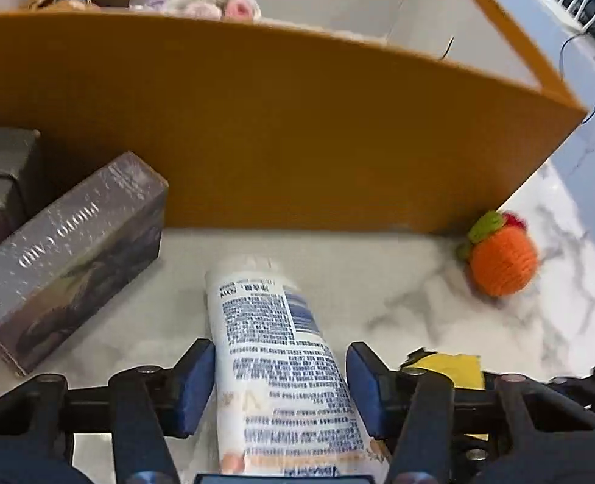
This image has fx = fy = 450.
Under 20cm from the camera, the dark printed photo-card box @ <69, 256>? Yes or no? Yes.
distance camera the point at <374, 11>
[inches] About 13.9in.
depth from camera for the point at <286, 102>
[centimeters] About 16.1cm.
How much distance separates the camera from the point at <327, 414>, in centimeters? About 13.6cm.
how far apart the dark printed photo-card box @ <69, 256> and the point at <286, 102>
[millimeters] About 94mm.
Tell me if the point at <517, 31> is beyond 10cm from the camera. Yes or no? Yes.
